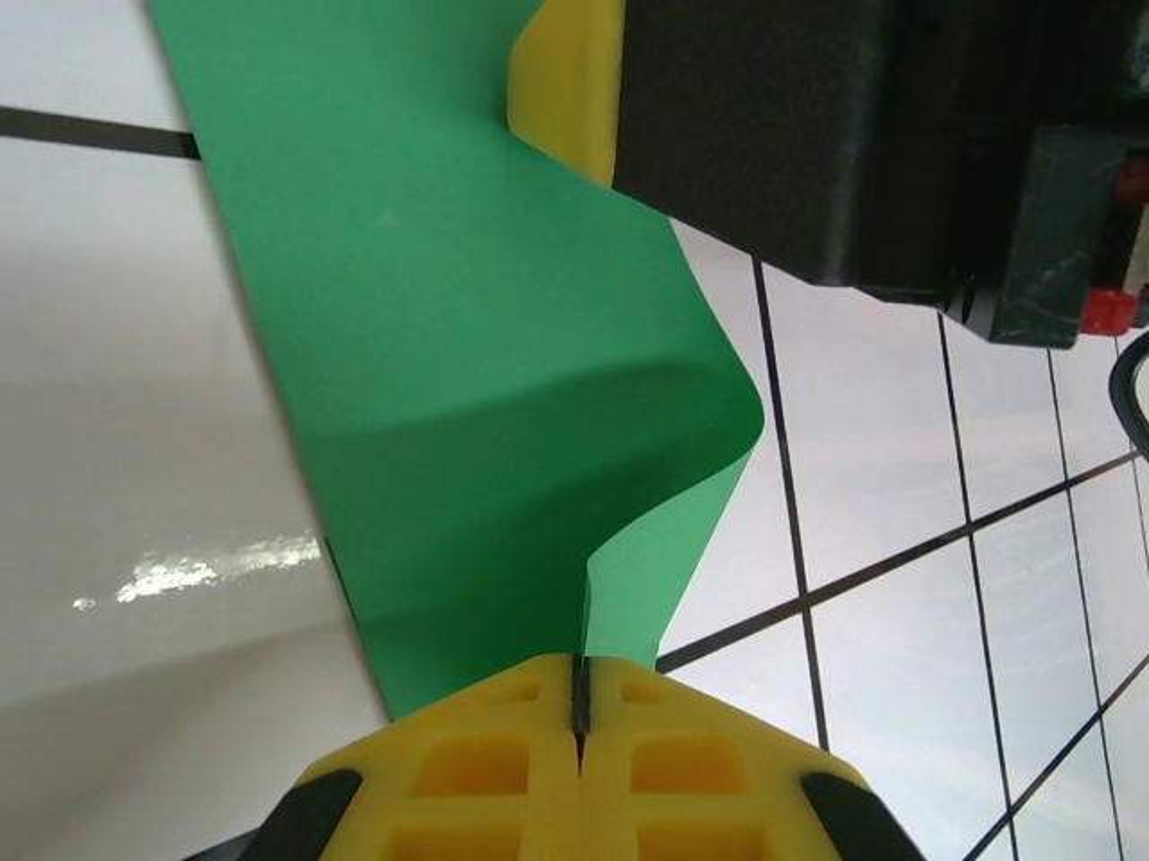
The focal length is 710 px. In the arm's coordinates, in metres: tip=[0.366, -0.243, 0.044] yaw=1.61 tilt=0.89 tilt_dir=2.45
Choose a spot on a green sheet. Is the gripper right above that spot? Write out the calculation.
Green sheet: at (521, 399)
Where the gripper would land: (451, 659)
Error right in the image ≈ 0.014 m
Error up in the image ≈ 0.046 m
Image right, in the arm's axes = (cos(yaw), sin(yaw)) = (cos(1.61), sin(1.61)) = (-0.039, 0.999)
Image up, in the arm's axes = (-sin(yaw), cos(yaw)) = (-0.999, -0.039)
Move = error right × image right + error up × image up = 0.014 × (-0.039, 0.999) + 0.046 × (-0.999, -0.039) = (-0.046, 0.012) m
Target = tip + move = (0.366, -0.243) + (-0.046, 0.012) = (0.320, -0.231) m
Distance to move = √((-0.046)² + 0.012²) = 0.048 m
Lined up (within 0.02 m)? 0.048 ≥ 0.02, so no
